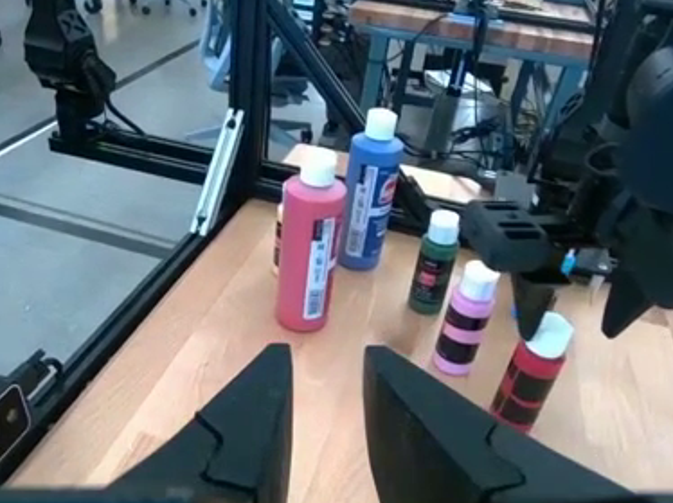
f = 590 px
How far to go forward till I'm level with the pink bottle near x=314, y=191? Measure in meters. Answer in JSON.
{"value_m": 0.355}

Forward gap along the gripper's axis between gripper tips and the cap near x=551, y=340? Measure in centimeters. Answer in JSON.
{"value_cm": 26.3}

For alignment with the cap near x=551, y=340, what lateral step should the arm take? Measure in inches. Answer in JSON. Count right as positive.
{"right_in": 7.0}

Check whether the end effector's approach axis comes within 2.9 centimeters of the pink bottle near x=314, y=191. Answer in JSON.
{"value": false}

